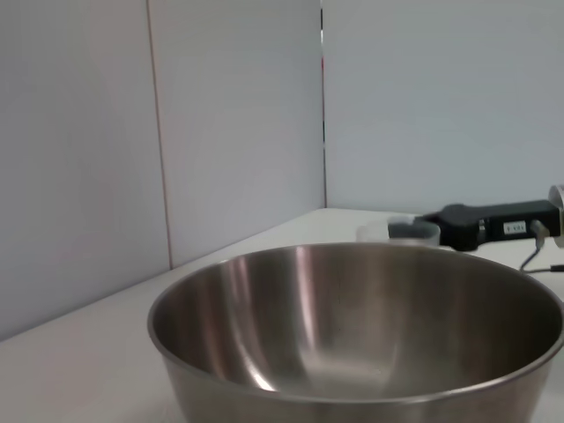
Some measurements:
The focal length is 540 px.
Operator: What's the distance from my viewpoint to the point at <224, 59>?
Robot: 71.1cm.
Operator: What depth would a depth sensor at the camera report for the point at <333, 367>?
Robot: 38.5cm.
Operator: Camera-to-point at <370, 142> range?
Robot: 91.7cm.
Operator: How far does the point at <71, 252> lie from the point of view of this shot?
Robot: 54.2cm.
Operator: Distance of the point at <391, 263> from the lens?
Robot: 39.0cm.
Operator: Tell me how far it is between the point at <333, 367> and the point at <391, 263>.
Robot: 8.6cm.
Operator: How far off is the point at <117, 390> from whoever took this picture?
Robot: 39.0cm.
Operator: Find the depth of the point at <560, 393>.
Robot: 35.6cm.
